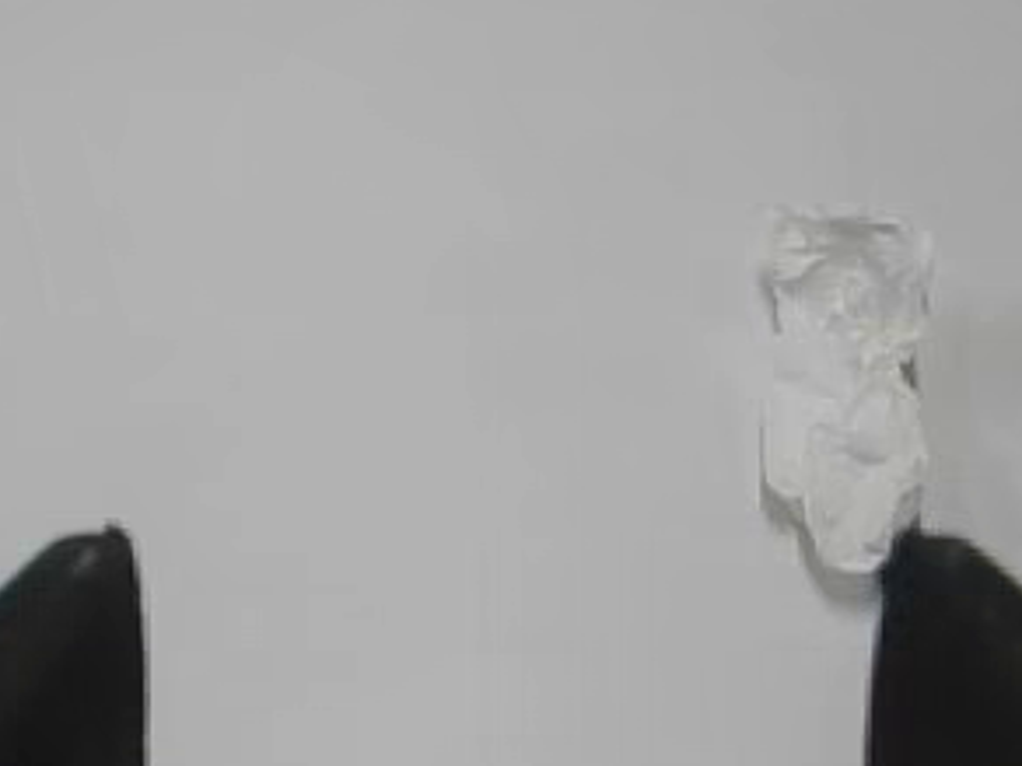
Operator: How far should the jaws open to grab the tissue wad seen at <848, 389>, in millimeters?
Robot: 37mm
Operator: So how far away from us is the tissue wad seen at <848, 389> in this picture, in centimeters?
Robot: 42.5cm
